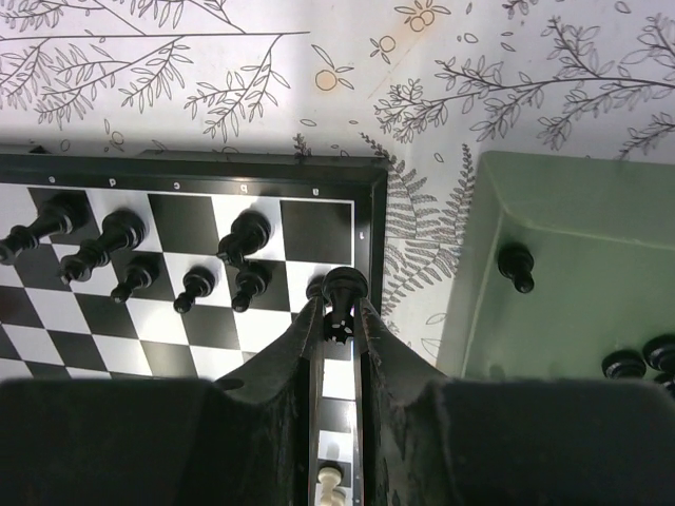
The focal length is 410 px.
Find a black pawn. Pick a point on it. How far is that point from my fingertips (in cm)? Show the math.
Where the fingertips would meet: at (336, 311), depth ≈ 14.9 cm
Black pawn: at (200, 279), depth ≈ 20.4 cm
Ahead = object depth - fingertip depth = 20.4 - 14.9 = 5.5 cm
Right of the fingertips ≈ -6.8 cm
Down from the fingertips ≈ -0.8 cm
Total distance = √(ahead² + right² + down²) = √(5.5² + (-6.8)² + (-0.8)²) = 8.8 cm
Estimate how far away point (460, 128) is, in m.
0.168
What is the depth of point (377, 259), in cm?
18.9
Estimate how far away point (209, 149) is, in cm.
19.0
